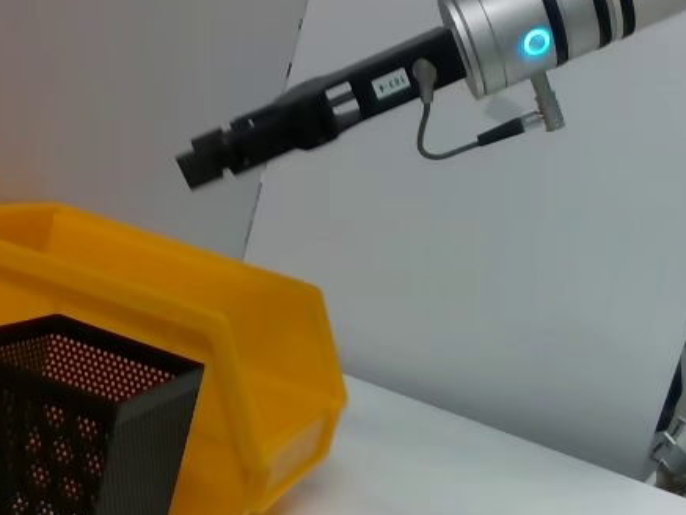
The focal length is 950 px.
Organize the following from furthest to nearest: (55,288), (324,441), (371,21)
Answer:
(371,21)
(324,441)
(55,288)

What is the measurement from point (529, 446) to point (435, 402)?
108 mm

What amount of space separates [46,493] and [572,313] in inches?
22.48

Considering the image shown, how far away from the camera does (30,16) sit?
54.9 cm

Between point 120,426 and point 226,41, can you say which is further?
point 226,41

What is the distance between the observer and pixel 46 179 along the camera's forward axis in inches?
23.66

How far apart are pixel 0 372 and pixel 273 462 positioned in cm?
16.0

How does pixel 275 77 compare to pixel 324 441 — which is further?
pixel 275 77

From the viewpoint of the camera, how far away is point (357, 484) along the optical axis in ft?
1.987

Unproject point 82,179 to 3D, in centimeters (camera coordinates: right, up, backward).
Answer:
(-17.0, 5.1, -63.6)

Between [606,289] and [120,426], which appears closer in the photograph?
[120,426]

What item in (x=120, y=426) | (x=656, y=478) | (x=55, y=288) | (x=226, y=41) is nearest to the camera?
(x=120, y=426)

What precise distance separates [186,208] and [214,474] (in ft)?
1.173

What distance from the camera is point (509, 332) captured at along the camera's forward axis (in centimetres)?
83.5

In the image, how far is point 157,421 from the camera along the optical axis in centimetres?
36.1

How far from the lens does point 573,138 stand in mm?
811

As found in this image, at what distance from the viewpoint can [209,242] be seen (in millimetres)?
826

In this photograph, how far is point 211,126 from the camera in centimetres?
77.1

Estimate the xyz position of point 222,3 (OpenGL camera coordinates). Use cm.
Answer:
(-9.1, 19.1, -73.6)

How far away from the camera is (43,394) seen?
33.3cm

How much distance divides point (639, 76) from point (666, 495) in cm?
34.1

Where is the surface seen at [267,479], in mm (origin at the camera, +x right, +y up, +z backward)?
(-36, -106, -452)

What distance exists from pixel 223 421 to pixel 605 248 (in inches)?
18.42
